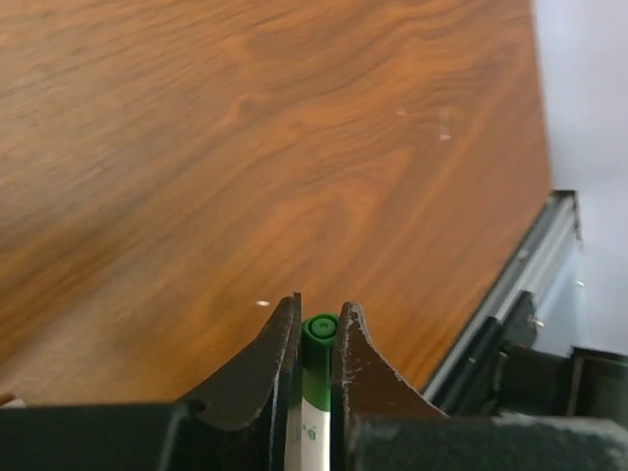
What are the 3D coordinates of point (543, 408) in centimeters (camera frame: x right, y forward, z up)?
(20.2, 40.6, -15.3)

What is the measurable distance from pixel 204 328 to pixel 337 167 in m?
0.120

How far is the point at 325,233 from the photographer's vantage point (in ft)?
0.920

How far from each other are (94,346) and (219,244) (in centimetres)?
6.8

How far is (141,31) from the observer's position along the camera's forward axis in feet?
0.637

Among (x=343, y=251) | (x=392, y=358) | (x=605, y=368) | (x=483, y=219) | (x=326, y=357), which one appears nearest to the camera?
(x=326, y=357)

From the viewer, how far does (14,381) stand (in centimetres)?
17.2

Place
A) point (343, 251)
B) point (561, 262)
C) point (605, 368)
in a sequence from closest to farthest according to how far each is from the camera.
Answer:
point (343, 251), point (605, 368), point (561, 262)

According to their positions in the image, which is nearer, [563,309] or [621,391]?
[621,391]

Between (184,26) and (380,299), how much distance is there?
204 mm

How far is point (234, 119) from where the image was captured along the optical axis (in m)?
0.229

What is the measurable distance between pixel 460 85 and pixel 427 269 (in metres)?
0.154

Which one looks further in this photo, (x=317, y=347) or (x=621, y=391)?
(x=621, y=391)

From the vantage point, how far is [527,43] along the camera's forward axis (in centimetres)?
48.4

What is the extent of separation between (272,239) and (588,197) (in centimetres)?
53.4

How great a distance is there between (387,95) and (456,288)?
7.21 inches

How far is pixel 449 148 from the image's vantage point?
1.245 feet

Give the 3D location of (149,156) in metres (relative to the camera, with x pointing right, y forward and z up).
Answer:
(-0.067, 0.201, 0.032)

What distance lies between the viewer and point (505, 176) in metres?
0.467

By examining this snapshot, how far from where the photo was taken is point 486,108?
0.424 metres

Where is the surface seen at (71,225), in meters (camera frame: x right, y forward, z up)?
(-0.089, 0.181, 0.004)

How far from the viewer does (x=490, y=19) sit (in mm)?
418
